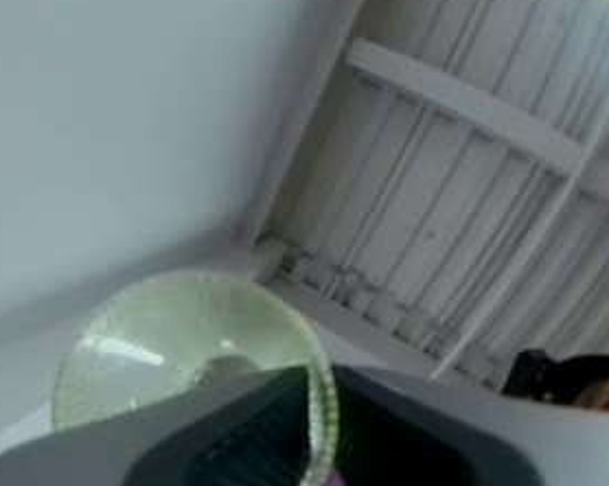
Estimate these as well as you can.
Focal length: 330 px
Q1. does point (75, 152) exceed 0.3 m in distance from the camera
Reply YES or NO.
A1. YES

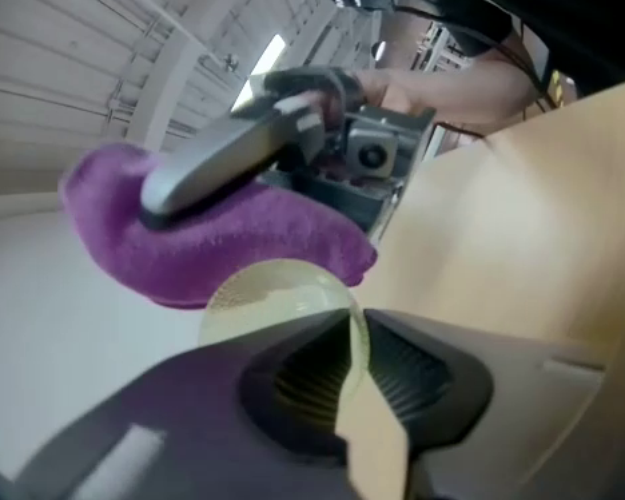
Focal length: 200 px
Q2. does point (369, 50) exceed 2 m in distance from the camera
Reply YES or NO.
A2. YES

